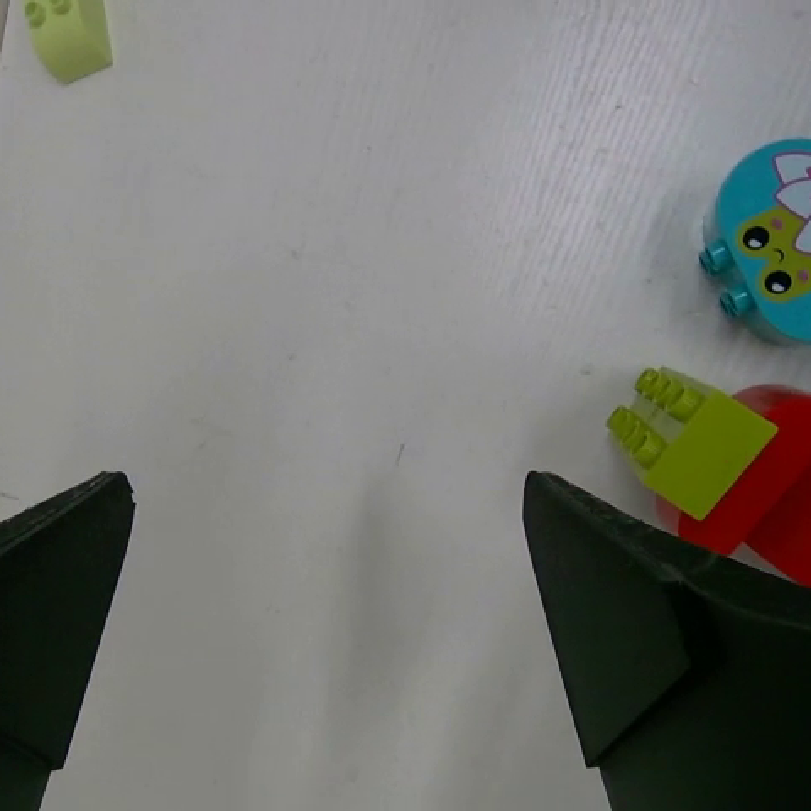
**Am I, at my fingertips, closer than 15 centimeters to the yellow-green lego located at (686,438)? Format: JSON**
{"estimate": true}

